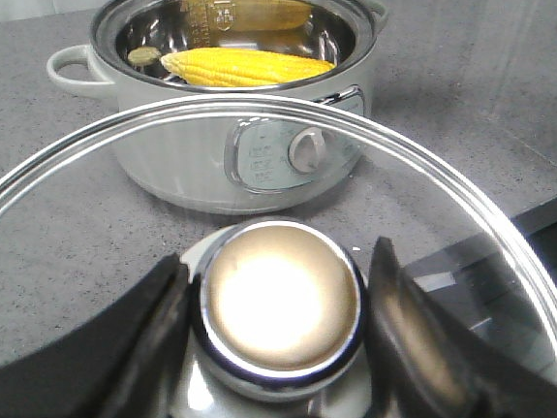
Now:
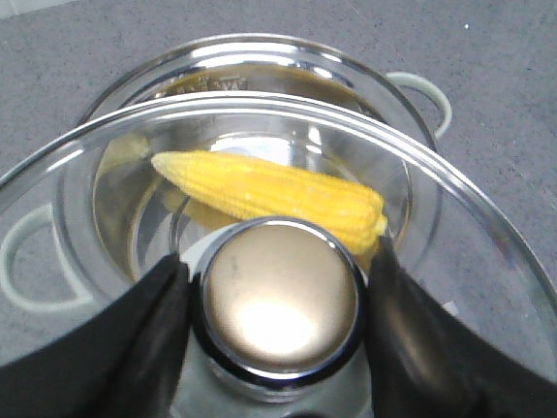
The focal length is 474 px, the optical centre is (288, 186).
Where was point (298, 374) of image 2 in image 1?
moved
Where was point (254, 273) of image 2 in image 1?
moved
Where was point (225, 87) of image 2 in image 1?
[218, 8]
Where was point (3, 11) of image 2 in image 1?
[47, 8]
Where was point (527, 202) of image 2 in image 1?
[466, 115]
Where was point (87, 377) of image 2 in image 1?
on the gripper
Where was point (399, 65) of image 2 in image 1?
hidden
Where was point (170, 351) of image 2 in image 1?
on the gripper
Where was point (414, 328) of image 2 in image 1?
on the gripper
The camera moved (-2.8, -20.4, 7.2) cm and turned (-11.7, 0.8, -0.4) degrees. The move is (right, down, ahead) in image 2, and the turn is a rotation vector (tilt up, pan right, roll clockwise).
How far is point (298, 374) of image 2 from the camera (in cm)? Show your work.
In image 1: it moved, so can't triangulate
Depth ≈ 10.1 cm
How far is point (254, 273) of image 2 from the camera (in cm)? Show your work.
In image 1: it moved, so can't triangulate
Depth ≈ 11.4 cm
